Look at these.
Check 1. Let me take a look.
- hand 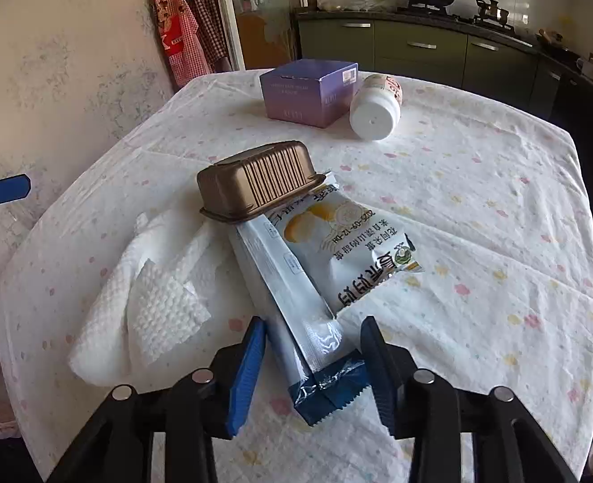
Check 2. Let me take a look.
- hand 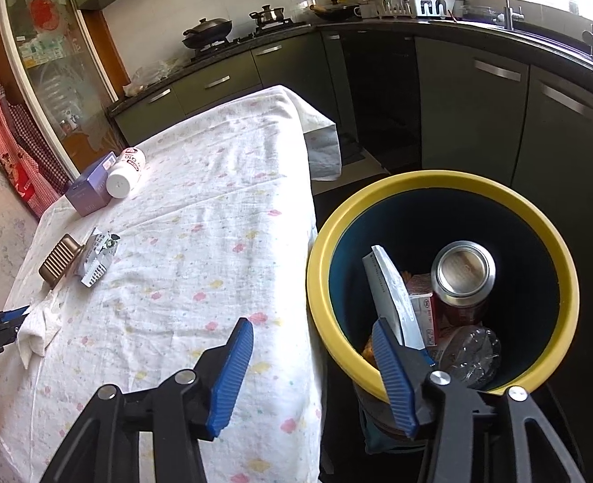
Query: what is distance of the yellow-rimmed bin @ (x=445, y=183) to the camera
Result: It's about 25.3 centimeters away.
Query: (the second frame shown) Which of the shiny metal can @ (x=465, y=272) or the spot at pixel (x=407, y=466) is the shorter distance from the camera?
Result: It's the shiny metal can @ (x=465, y=272).
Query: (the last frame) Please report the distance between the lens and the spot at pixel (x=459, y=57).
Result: Maybe 46.1 centimeters.
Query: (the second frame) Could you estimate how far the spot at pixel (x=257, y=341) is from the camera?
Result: 13.7 centimeters from the camera.
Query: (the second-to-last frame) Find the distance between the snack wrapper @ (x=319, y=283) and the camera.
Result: About 12.4 centimeters.
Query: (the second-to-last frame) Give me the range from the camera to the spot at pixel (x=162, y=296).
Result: Estimated at 11.6 centimeters.
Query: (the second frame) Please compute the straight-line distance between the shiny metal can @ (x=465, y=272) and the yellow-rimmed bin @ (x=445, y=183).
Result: It's about 9.9 centimeters.
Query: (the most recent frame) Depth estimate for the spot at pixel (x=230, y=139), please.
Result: About 33.9 centimeters.
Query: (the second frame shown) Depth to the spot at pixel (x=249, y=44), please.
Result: It's roughly 119.8 centimeters from the lens.
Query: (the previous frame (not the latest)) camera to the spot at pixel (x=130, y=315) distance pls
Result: Roughly 11.1 centimeters from the viewpoint.
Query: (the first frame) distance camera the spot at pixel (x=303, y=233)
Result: Estimated at 14.3 centimeters.
